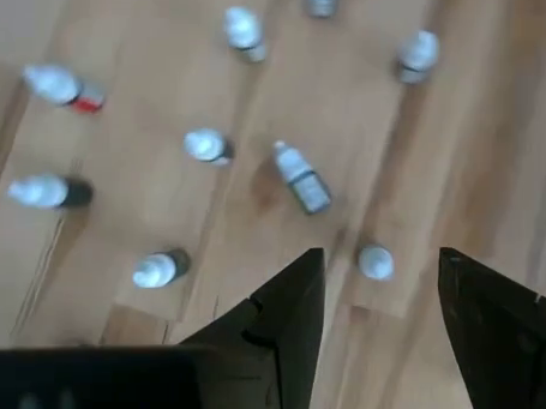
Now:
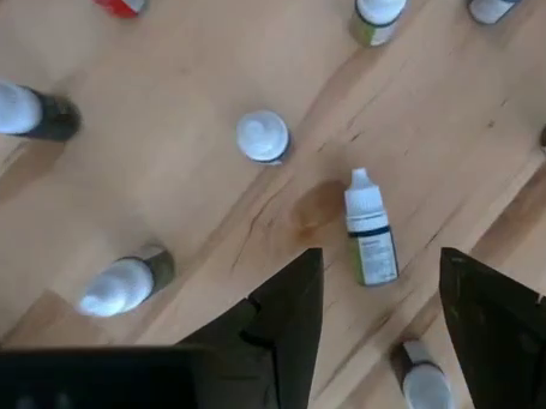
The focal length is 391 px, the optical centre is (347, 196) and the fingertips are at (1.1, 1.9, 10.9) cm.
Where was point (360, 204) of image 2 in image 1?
[287, 163]
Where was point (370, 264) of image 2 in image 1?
[307, 197]
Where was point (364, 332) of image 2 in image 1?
[331, 250]
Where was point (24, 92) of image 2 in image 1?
[55, 178]
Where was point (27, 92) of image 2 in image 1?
[56, 177]
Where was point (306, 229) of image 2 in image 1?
[263, 199]
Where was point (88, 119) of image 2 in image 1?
[97, 184]
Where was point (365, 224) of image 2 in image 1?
[295, 174]
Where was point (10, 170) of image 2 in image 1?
[60, 239]
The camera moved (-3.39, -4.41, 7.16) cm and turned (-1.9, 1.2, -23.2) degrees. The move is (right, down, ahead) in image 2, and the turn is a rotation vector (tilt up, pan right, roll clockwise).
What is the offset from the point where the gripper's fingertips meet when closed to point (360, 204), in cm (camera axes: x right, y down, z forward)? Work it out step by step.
Match in image 1: (287, 163)
Lens distortion: small
Without the rotation = (287, 163) rotated by (1.9, -1.2, 23.2) degrees = (299, 127)
Parallax in y = 127 − 204 = -77 px
Pixels from centre = 127 − 196 = -69 px
Depth = (focal length × move down − pixels from centre × move ahead) / parallax = (391 × (-4.41) − (-69) × 7.16) / (-77) = (-1724.31 − (-494.04)) / (-77) = -1230.27 / (-77) = 16.0 cm
Right of the camera = (x − centre x) × depth / focal length = (360 − 347) × 16.0 / 391 = 0.5 cm
Down from the camera = (y − centre y) × depth / focal length = (204 − 196) × 16.0 / 391 = 0.3 cm
From the fingertips = (right, down, depth) − fingertips = (0.5, 0.3, 16.0) − (1.1, 1.9, 10.9) = (-0.6, -1.6, 5.1) cm
Is that point where the fingertips would close? no
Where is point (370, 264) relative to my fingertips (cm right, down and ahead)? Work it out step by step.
Match in image 1: (307, 197)
Lens distortion: small
Without the rotation = (307, 197) rotated by (1.9, -1.2, 23.2) degrees = (304, 167)
Parallax in y = 167 − 264 = -97 px
Pixels from centre = 167 − 196 = -29 px
Depth = (focal length × move down − pixels from centre × move ahead) / parallax = (391 × (-4.41) − (-29) × 7.16) / (-97) = (-1724.31 − (-207.64)) / (-97) = -1516.67 / (-97) = 15.6 cm
Right of the camera = (x − centre x) × depth / focal length = (370 − 347) × 15.6 / 391 = 0.9 cm
Down from the camera = (y − centre y) × depth / focal length = (264 − 196) × 15.6 / 391 = 2.7 cm
From the fingertips = (right, down, depth) − fingertips = (0.9, 2.7, 15.6) − (1.1, 1.9, 10.9) = (-0.2, 0.8, 4.7) cm
Is that point where the fingertips would close? no
